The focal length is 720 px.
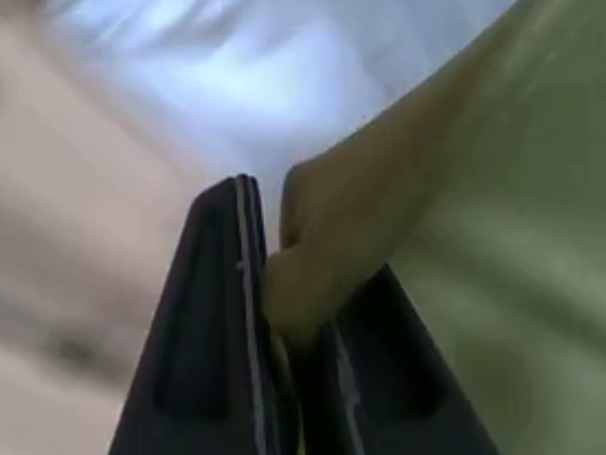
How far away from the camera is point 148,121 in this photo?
702 millimetres

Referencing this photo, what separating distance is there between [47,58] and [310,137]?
0.268m

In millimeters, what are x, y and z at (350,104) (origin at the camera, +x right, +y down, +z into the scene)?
(43, -120, 715)

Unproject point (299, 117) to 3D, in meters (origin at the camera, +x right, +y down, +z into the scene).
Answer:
(-0.006, -0.109, 0.726)

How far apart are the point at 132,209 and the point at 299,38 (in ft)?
0.972

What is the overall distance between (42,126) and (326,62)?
28.2cm

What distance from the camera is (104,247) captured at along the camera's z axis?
0.855 meters

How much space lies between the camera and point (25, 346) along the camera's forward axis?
2.764ft

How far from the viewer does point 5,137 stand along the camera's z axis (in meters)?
0.695

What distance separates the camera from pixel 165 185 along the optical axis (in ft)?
2.503

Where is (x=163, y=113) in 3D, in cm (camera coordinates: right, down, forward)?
(-13.9, -11.2, 70.0)

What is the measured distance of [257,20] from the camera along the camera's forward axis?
0.644 meters

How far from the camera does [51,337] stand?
2.704 ft

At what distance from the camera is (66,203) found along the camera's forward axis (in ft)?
2.576

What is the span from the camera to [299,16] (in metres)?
0.625

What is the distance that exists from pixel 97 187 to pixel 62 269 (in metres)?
0.102
